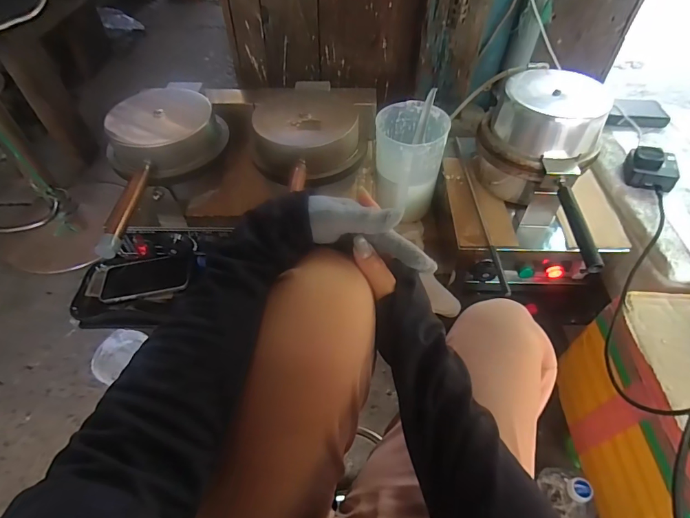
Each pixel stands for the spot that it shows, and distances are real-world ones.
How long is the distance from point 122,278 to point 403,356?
683mm

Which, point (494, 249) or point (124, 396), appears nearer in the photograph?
point (124, 396)

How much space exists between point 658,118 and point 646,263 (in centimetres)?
40.6

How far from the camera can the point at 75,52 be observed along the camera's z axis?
1.657 meters

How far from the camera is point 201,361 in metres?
0.284

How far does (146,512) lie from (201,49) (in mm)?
2184

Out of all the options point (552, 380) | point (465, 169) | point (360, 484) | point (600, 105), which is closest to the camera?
point (360, 484)

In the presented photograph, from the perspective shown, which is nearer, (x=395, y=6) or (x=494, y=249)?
(x=494, y=249)

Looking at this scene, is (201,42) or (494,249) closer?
(494,249)

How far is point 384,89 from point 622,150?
0.609 m

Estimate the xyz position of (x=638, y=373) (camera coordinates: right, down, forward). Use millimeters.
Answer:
(389, 151, 528)

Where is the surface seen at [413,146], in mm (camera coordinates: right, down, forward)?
(119, -194, 688)

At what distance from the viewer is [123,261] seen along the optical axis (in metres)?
0.790

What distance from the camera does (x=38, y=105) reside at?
1.213 meters

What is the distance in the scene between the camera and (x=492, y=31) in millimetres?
1008

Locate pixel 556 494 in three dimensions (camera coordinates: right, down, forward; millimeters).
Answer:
(380, 423, 717)

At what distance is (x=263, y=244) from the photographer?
32.0 cm

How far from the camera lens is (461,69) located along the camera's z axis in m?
0.990

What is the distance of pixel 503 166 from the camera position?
25.69 inches

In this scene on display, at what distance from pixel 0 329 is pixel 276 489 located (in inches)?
41.76

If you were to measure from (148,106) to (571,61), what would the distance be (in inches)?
41.08

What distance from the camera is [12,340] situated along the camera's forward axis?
0.985m

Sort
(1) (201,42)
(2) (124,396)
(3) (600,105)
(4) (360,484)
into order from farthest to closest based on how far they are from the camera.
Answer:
1. (1) (201,42)
2. (3) (600,105)
3. (4) (360,484)
4. (2) (124,396)
